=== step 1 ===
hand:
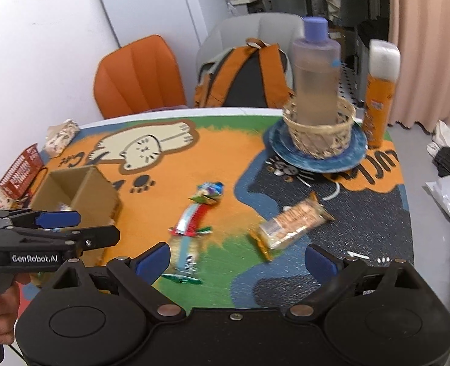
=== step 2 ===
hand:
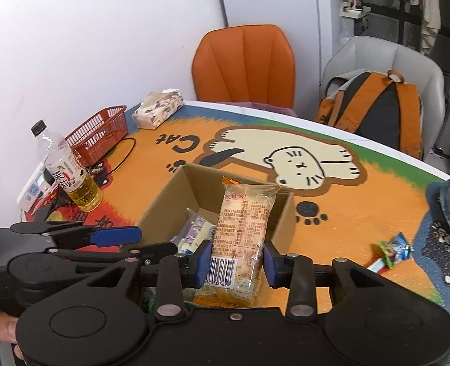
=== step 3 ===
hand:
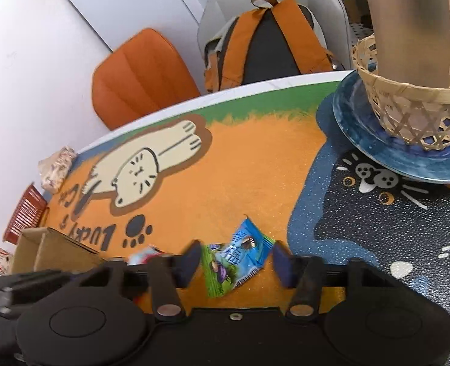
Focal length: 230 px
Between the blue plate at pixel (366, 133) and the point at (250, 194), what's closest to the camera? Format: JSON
{"estimate": "blue plate at pixel (366, 133)"}
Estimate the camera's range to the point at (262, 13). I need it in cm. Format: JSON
{"estimate_cm": 46.1}
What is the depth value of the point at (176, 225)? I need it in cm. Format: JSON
{"estimate_cm": 23.1}
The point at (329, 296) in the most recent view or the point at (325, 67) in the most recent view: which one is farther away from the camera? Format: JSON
{"estimate": "point at (325, 67) in the most recent view"}
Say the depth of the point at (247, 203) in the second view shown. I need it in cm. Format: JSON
{"estimate_cm": 14.8}
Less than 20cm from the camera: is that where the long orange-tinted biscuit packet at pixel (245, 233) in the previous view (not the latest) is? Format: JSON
{"estimate": true}
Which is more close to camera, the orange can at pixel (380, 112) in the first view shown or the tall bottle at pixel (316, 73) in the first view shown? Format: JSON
{"estimate": "tall bottle"}
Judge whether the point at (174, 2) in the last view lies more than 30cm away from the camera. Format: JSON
{"estimate": true}
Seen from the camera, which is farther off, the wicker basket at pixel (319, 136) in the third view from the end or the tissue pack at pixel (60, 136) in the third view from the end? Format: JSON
{"estimate": "tissue pack"}
